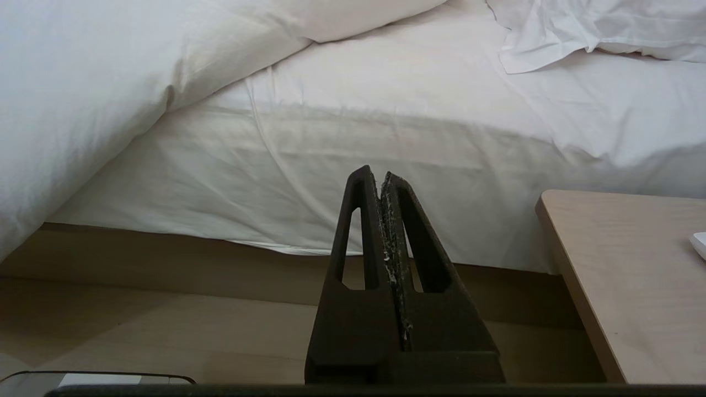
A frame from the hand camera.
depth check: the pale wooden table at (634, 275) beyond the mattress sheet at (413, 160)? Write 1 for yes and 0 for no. 0
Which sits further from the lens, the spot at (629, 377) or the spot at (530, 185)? the spot at (530, 185)
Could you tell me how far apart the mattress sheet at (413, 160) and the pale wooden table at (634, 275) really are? about 24.0 centimeters
